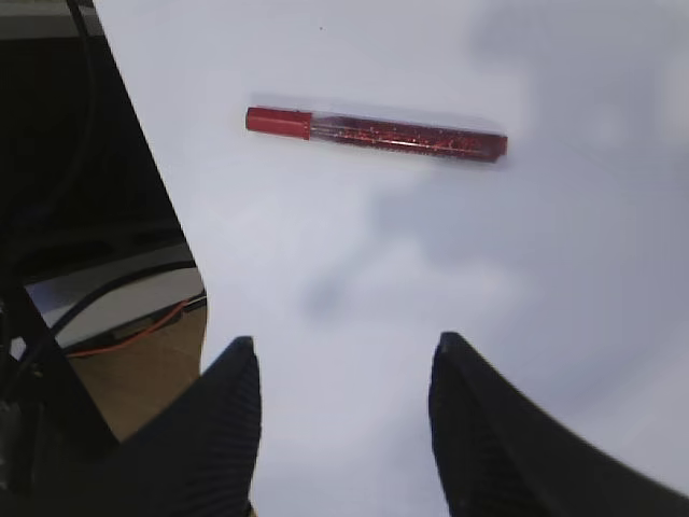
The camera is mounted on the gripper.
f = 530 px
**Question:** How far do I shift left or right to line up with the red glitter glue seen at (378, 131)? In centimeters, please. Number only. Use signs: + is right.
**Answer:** +2.1

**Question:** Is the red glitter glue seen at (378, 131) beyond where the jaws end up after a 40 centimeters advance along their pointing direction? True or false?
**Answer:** false

